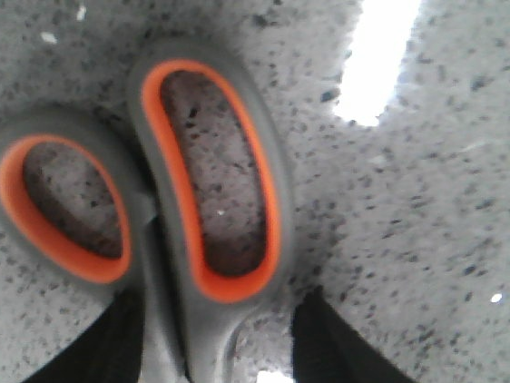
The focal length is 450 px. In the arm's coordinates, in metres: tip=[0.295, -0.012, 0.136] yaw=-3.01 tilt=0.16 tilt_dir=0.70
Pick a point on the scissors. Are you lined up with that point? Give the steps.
Scissors: at (202, 228)
Spot straight below the gripper: (221, 312)
Gap right in the picture ≈ -0.008 m
Gap up in the picture ≈ 0.019 m
Picture right, in the arm's axes = (cos(yaw), sin(yaw)) = (cos(-3.01), sin(-3.01)) = (-0.991, -0.131)
Picture up, in the arm's axes = (-sin(yaw), cos(yaw)) = (0.131, -0.991)
Move = gap right × picture right + gap up × picture up = -0.008 × (-0.991, -0.131) + 0.019 × (0.131, -0.991) = (0.010, -0.018) m
Target = tip + move = (0.295, -0.012) + (0.010, -0.018) = (0.305, -0.030) m
Distance to move = √(0.010² + (-0.018)²) = 0.021 m
Lined up (within 0.02 m)? 0.021 ≥ 0.02, so no
